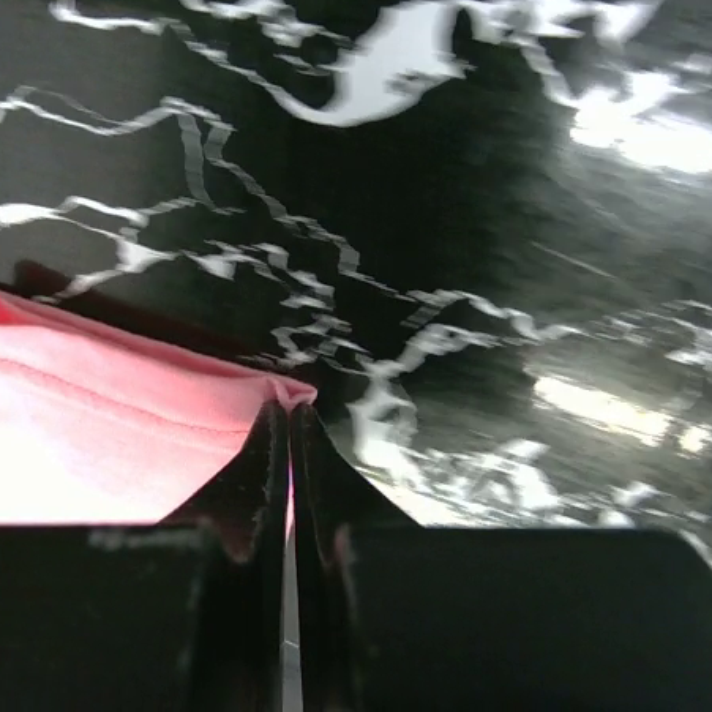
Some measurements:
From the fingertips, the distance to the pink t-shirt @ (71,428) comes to 6.2 cm.
